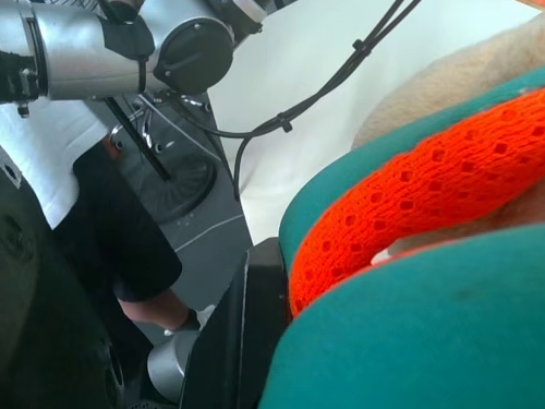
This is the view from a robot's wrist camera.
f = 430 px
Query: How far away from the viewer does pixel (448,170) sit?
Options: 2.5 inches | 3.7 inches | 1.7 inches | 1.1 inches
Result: 2.5 inches
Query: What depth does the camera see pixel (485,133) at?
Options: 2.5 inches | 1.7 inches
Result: 2.5 inches
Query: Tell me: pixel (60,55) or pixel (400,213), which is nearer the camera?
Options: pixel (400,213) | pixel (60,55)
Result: pixel (400,213)
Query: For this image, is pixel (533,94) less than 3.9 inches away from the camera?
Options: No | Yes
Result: Yes
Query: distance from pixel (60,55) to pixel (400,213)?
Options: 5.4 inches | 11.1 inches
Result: 11.1 inches
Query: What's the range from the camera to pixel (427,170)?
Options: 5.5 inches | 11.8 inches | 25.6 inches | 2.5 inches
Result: 2.5 inches
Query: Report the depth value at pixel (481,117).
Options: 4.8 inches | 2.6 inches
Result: 2.6 inches
